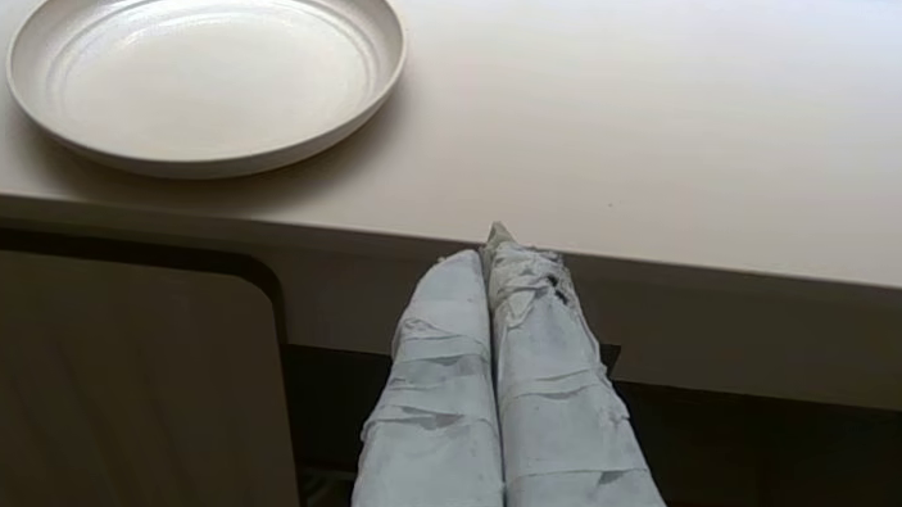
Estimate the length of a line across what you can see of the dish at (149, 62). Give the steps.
Real span ≈ 19.7 cm
Edges: (7, 62), (403, 62)
Span in pixels = 403 - 7 = 396 px
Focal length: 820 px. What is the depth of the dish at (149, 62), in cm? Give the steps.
Depth = focal length × real span / span in pixels = 820 × 19.7 / 396 = 40.8 cm
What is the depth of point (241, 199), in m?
0.377
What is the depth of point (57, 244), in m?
0.396
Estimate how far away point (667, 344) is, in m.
0.408
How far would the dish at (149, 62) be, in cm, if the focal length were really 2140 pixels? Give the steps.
Depth = focal length × real span / span in pixels = 2140 × 19.7 / 396 = 106.5 cm
